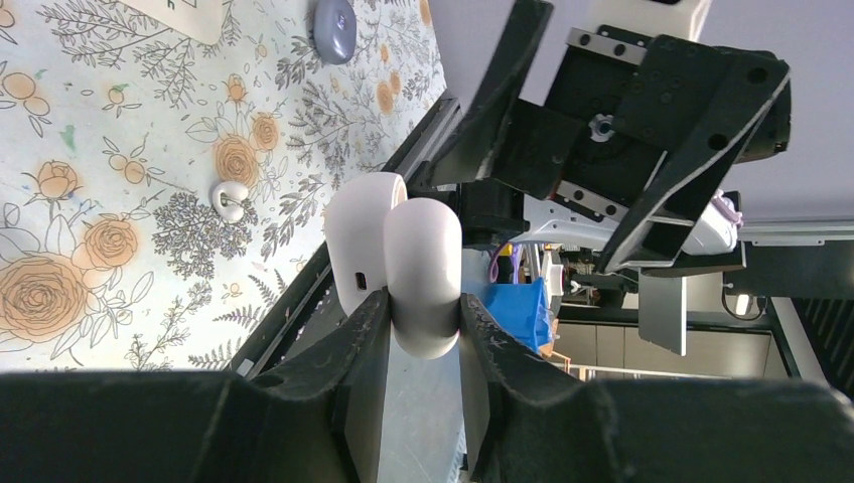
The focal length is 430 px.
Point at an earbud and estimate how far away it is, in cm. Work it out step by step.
Pixel: (230, 191)
Edge pixels: (224, 219), (233, 181)
Size in the image = √((233 − 224)² + (219 − 181)²) = 39 px
True size ≈ 2.8 cm
Distance = focal length × true size / size in the image = 430 × 2.8 / 39 = 30.9 cm
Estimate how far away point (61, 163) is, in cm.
21.3
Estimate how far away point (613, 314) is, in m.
4.985
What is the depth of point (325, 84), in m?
0.419
